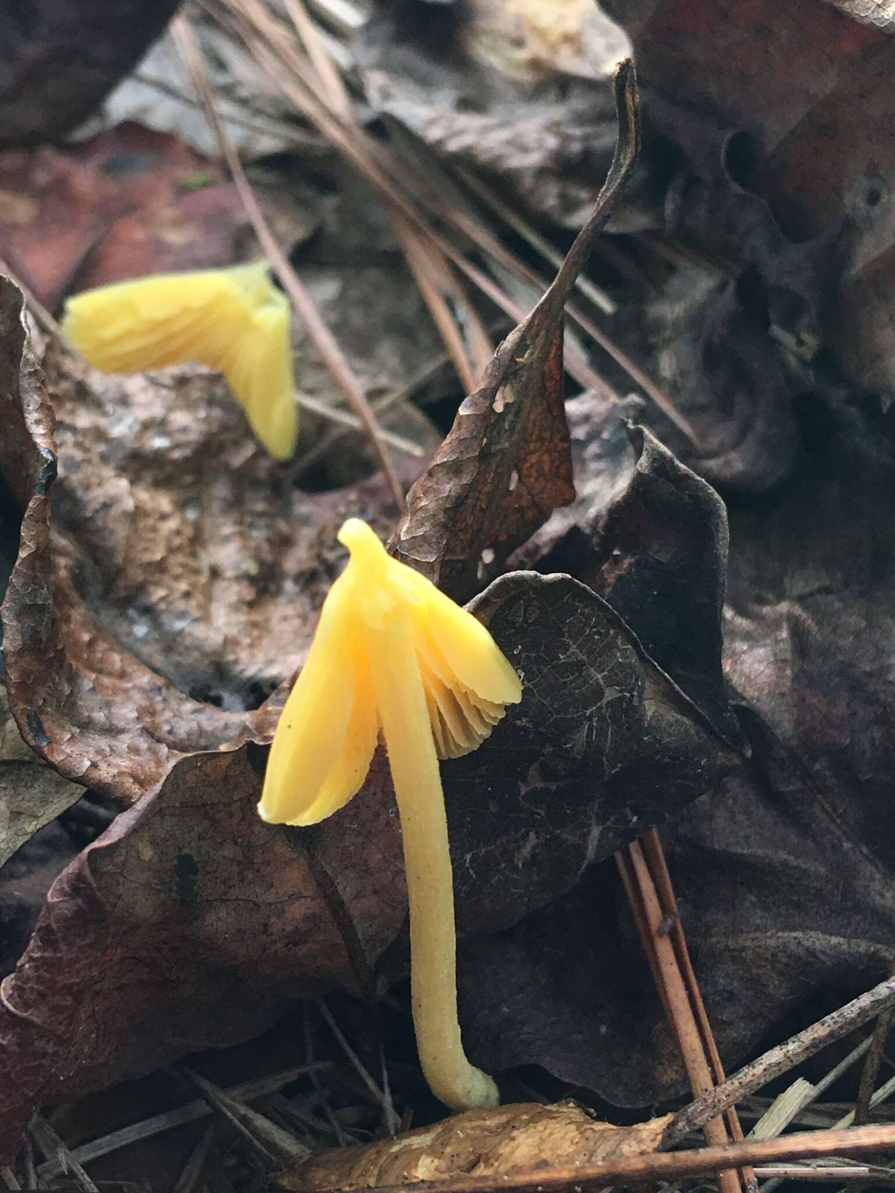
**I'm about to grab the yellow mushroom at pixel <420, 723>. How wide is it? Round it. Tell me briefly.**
2 centimetres

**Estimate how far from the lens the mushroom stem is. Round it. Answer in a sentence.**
The camera is 14 centimetres from the mushroom stem.

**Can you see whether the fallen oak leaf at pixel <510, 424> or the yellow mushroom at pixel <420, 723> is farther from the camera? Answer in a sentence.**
The farther one is the fallen oak leaf.

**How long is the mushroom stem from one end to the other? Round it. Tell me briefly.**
Approximately 4 centimetres.

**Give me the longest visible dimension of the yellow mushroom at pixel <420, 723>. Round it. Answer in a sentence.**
It's about 5 centimetres long.

